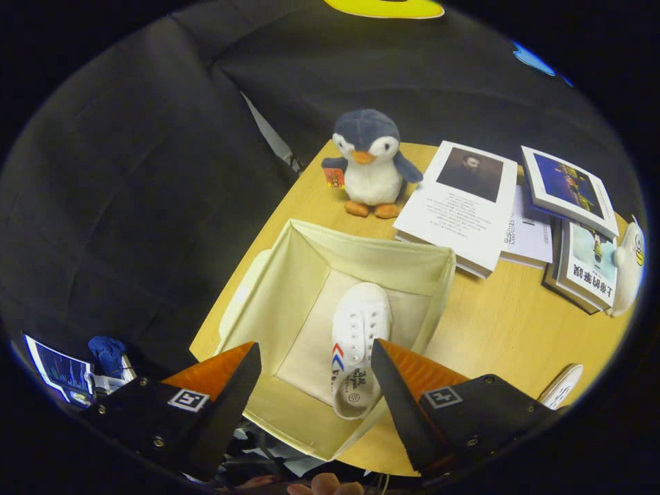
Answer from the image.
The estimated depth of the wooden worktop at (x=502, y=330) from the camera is 252 mm.
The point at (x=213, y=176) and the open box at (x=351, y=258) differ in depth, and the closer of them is the open box at (x=351, y=258).
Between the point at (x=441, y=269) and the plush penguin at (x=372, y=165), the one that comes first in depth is the point at (x=441, y=269).
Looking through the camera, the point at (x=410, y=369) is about 97 mm away.
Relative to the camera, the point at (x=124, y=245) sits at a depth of 533 mm.
